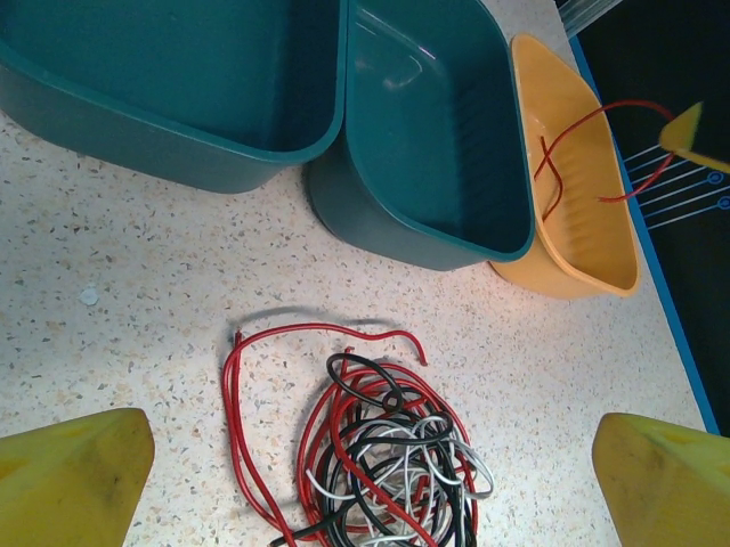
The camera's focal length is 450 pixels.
which way to nudge the arm for the teal tray at pixel column 213, row 94, left or right
Options: left | right
left
Homework: given the wrist camera view, must the robot's hand move up or down to point directly at the teal tray at pixel column 213, row 94?
Options: down | up
up
In order to align with the yellow tray at pixel column 582, row 255, should the arm translate left or right?
Options: left | right
right
